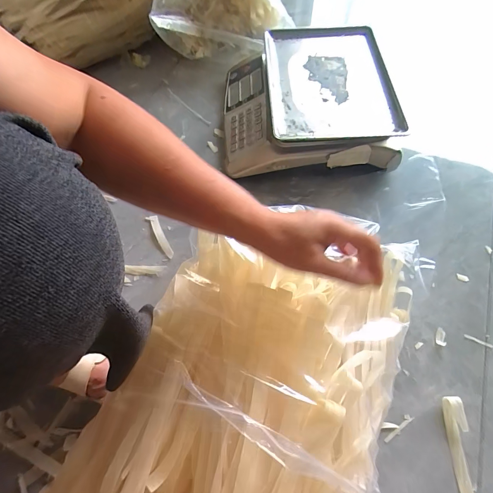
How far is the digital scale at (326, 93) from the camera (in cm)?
66.8
